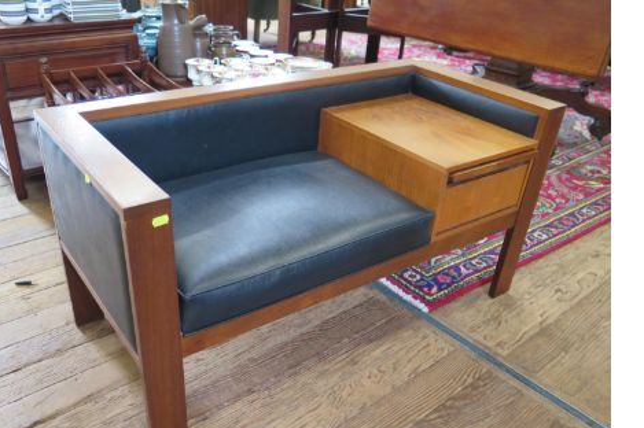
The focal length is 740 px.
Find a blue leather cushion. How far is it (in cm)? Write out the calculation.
Position in the image: (280, 231)
Endpoints: (176, 255), (431, 214)
Span in pixels = sqrt((431 - 176)**2 + (255 - 214)**2) = 258 px
Physical span ~ 53.6 cm
Depth = focal length * physical span / span in pixels = 740 * 53.6 / 258 = 153.7 cm
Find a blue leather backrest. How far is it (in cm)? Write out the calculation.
Position in the image: (275, 124)
Endpoints: (114, 144), (534, 115)
Span in pixels = sqrt((534 - 114)**2 + (144 - 115)**2) = 421 px
Physical span ~ 99.4 cm
Depth = focal length * physical span / span in pixels = 740 * 99.4 / 421 = 174.7 cm
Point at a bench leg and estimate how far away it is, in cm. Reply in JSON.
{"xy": [158, 327], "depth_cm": 132.6}
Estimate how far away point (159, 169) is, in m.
1.66
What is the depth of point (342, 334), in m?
1.83
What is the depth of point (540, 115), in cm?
172.3
